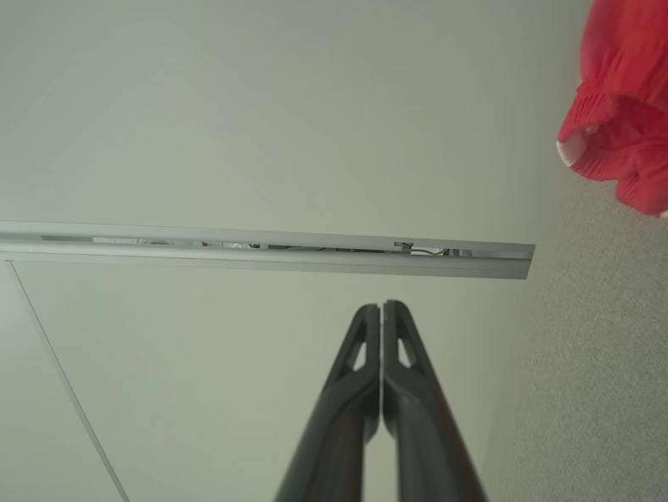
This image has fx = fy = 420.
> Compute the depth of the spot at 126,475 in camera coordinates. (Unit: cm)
Roughly 113.9 centimetres from the viewpoint.
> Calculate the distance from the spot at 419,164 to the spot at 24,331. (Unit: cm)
Just about 90.6 centimetres.
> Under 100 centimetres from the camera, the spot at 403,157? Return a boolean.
true
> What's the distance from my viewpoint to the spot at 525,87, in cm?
61.6 centimetres from the camera.
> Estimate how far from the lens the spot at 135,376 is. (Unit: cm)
Estimated at 97.1 centimetres.
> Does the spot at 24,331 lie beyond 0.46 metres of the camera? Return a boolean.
true
